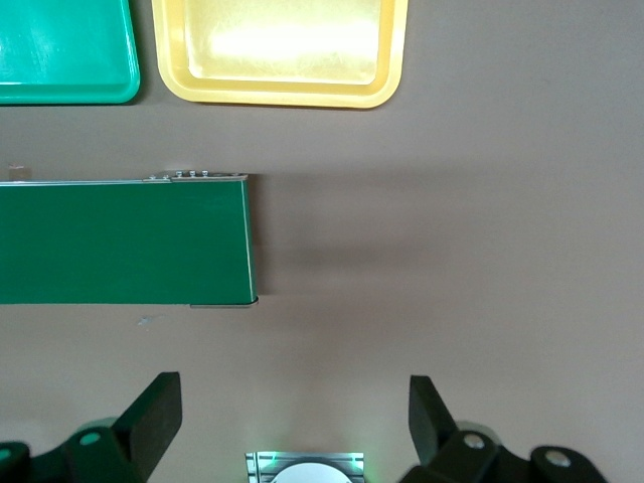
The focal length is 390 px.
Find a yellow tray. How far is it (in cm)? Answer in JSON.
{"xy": [281, 50], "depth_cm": 43.8}
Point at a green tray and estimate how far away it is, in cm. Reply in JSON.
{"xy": [60, 50], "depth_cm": 44.4}
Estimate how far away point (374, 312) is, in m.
0.550
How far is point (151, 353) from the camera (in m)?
0.588
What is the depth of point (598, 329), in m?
0.548
